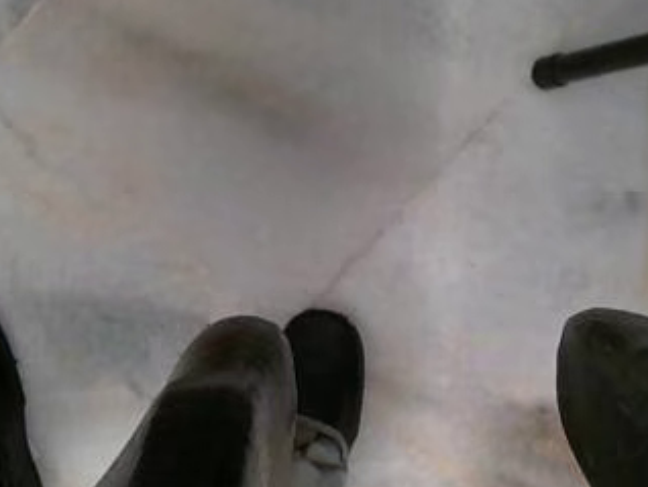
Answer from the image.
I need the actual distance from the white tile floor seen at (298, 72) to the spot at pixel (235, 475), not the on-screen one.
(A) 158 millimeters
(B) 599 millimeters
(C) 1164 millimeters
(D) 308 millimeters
(B) 599 millimeters

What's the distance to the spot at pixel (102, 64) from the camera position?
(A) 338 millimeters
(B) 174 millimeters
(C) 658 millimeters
(C) 658 millimeters

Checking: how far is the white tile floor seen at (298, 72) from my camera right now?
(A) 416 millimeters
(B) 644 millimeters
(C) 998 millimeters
(B) 644 millimeters

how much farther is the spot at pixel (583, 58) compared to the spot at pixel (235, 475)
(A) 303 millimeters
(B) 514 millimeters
(B) 514 millimeters

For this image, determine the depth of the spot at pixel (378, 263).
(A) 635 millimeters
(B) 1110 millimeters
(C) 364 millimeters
(A) 635 millimeters

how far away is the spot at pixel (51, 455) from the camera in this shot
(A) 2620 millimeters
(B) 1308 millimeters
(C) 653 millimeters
(C) 653 millimeters

